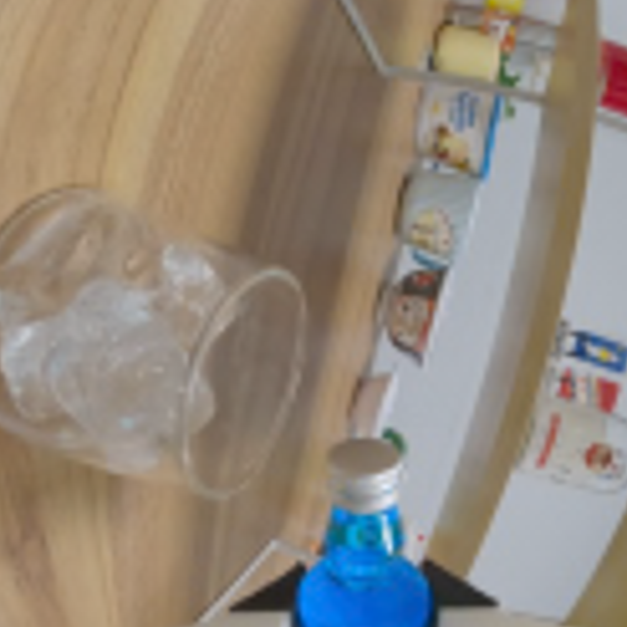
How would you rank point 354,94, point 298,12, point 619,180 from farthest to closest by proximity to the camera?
point 619,180, point 354,94, point 298,12

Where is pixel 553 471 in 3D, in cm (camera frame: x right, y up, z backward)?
(10.4, -6.8, -16.5)

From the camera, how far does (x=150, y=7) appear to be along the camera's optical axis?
0.124m

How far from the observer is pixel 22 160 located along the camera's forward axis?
10.4 centimetres

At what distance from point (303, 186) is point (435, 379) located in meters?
1.810

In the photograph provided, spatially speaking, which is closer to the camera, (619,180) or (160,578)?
(160,578)

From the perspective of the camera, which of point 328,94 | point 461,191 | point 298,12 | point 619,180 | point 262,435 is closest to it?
point 262,435

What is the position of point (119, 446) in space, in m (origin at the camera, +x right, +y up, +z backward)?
(-0.048, -0.031, -0.097)

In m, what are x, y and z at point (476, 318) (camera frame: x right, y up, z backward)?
(0.723, -0.014, -1.896)

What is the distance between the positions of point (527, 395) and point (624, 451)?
0.200 ft

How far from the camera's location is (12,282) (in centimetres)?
9.8

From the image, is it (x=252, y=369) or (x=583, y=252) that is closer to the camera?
(x=252, y=369)

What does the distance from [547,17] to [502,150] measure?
1456 millimetres

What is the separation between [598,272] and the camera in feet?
5.555

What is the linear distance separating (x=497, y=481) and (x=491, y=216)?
191.7 centimetres

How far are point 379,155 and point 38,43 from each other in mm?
382

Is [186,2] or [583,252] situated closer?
[186,2]

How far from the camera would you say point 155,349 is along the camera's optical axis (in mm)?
93

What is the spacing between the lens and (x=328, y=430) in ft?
1.727

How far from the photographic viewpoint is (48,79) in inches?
3.97

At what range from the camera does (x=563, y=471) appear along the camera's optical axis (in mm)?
162

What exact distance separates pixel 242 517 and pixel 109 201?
0.941 ft

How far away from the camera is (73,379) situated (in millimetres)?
94
